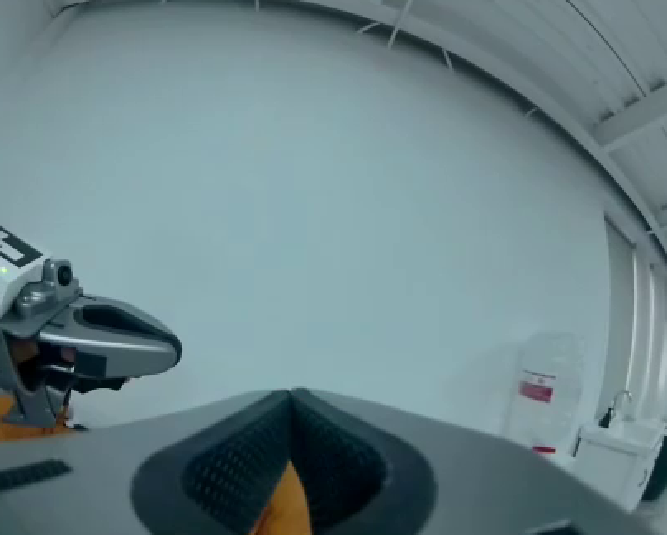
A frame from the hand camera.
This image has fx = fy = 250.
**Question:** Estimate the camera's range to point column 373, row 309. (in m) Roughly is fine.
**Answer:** Depth: 0.82 m.

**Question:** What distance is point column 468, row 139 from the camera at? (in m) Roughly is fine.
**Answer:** 1.07 m, roughly.

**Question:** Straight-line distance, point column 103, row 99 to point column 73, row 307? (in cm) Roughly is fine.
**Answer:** About 120 cm apart.

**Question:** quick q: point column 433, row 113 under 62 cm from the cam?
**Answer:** no

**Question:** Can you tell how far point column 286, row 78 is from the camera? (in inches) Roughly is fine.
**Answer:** That's 35 in.

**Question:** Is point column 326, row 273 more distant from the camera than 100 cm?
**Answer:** no

